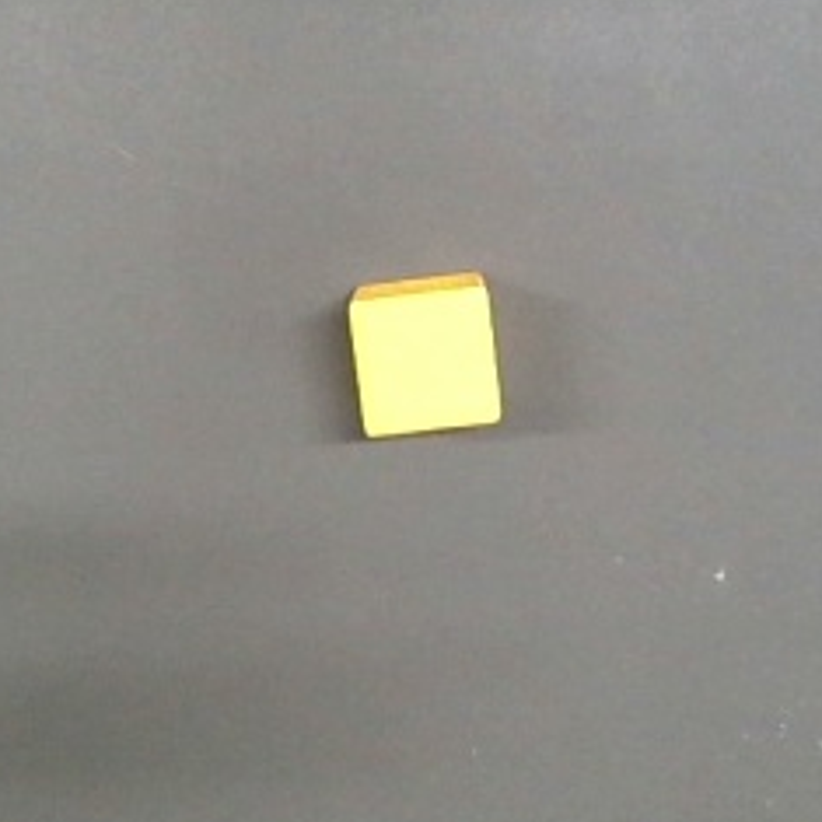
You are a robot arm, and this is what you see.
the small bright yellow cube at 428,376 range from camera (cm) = 48.5
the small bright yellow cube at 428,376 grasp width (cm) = 5.1
